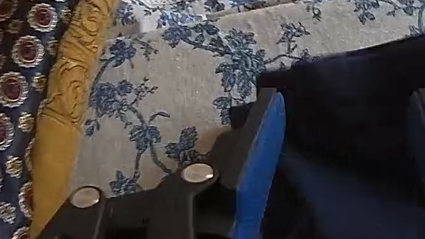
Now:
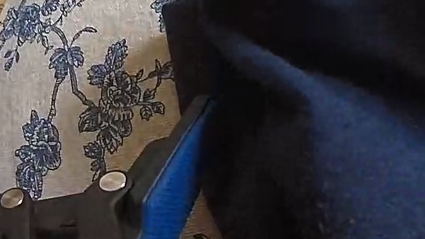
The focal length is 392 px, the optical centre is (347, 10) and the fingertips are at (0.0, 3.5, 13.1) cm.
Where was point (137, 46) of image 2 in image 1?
[205, 133]
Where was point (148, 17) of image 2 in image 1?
[212, 111]
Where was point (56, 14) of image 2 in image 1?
[132, 97]
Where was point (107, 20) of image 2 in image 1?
[177, 108]
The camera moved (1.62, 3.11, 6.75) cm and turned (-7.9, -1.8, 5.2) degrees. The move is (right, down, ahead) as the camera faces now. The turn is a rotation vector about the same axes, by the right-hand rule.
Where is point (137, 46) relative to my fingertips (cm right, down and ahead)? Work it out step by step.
In image 1: (205, 133)
Lens distortion: too large to triangulate
Estimated depth: about 13.7 cm
Right of the camera: about -8.2 cm
Down from the camera: about 1.4 cm
Offset = (right, down, depth) - fingertips = (-8.2, 1.4, 13.7) - (0.0, 3.5, 13.1) = (-8.2, -2.1, 0.6) cm
Between the fingers? no
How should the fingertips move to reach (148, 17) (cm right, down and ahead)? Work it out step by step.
In image 1: (212, 111)
Lens distortion: too large to triangulate
Estimated depth: about 14.4 cm
Right of the camera: about -8.0 cm
Down from the camera: about 0.3 cm
Offset = (right, down, depth) - fingertips = (-8.0, 0.3, 14.4) - (0.0, 3.5, 13.1) = (-8.0, -3.2, 1.3) cm
Between the fingers? no
